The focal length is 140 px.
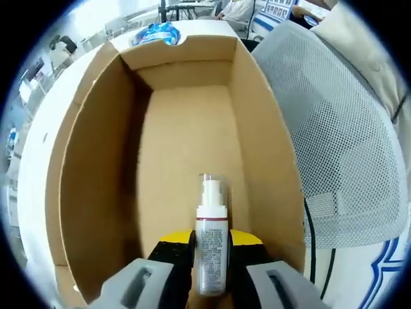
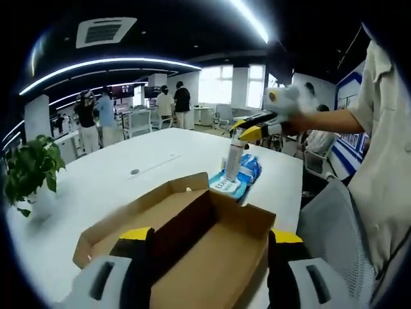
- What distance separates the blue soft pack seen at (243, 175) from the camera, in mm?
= 458
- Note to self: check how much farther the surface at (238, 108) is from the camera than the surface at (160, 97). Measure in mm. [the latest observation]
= 1471
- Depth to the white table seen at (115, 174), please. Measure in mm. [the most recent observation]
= 477
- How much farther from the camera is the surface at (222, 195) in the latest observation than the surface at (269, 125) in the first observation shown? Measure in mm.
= 190
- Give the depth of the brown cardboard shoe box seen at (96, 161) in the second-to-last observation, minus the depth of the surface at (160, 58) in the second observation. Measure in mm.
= -3003
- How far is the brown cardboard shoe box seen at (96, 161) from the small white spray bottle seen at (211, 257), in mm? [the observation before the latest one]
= 132
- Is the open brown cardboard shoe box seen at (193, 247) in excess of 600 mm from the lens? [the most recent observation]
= no
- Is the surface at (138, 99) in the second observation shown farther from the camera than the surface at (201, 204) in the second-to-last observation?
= yes
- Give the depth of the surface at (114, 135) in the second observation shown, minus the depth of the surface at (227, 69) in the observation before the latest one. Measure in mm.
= 2101
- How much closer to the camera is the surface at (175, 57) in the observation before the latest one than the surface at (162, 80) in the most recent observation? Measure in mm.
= 4639
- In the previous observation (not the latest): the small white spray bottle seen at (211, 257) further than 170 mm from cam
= no
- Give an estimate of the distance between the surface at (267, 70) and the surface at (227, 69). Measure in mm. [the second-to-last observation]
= 152
